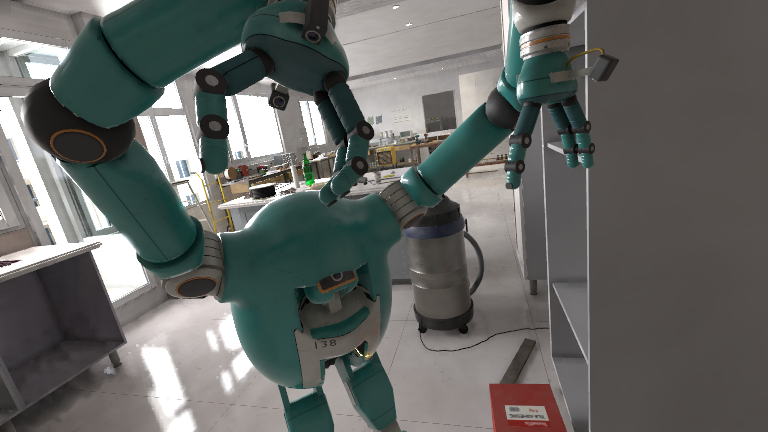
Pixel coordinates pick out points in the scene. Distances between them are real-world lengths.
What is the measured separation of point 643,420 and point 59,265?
3.303 m

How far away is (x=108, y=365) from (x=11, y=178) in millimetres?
1474

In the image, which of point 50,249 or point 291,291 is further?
point 50,249

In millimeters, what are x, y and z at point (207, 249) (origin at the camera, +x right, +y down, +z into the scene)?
(-316, 60, 605)

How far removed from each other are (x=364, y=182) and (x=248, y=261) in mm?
2162

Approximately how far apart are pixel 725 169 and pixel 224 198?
5772mm

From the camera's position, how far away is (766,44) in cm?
66.6

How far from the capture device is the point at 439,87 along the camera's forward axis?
378.83 inches

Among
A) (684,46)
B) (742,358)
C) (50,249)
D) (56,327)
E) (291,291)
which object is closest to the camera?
(291,291)

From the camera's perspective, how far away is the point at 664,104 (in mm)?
735

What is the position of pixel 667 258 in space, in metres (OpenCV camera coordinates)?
(0.686, 0.103, 0.818)

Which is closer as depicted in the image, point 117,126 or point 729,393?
point 117,126

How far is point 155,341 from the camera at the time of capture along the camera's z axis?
265.5 centimetres

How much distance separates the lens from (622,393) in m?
0.942

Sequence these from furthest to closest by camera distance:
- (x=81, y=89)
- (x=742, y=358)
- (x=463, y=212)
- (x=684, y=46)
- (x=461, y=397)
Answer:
(x=463, y=212) > (x=461, y=397) > (x=742, y=358) > (x=684, y=46) > (x=81, y=89)

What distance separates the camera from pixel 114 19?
30.6 cm

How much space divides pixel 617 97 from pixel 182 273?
37.13 inches

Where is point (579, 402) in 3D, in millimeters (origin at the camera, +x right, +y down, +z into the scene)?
(768, 733, 1329)

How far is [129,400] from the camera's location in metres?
2.022

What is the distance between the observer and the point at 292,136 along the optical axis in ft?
26.917

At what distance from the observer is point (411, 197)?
790 millimetres

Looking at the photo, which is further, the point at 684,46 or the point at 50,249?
the point at 50,249

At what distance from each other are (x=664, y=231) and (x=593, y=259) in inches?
6.40
